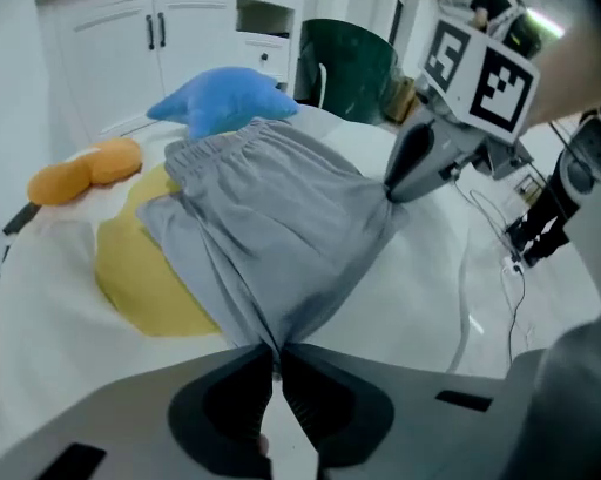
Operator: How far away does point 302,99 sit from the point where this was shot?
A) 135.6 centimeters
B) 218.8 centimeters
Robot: A
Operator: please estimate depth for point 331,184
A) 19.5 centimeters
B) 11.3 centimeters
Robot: A
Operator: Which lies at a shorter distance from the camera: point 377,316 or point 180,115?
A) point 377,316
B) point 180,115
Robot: A
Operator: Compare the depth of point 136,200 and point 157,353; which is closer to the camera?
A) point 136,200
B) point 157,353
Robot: B
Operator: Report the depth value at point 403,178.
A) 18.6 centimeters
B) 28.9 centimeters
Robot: A
